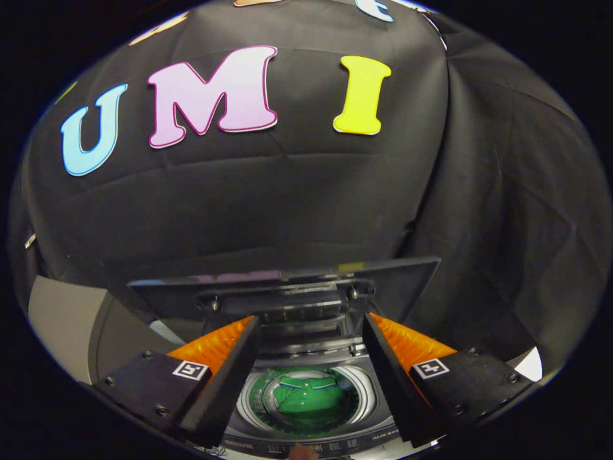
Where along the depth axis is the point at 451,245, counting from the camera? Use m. 0.596 m
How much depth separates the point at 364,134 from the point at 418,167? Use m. 0.084 m
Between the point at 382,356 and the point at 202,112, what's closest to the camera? the point at 382,356
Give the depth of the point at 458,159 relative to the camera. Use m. 0.505 m
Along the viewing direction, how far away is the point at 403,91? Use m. 0.446 m
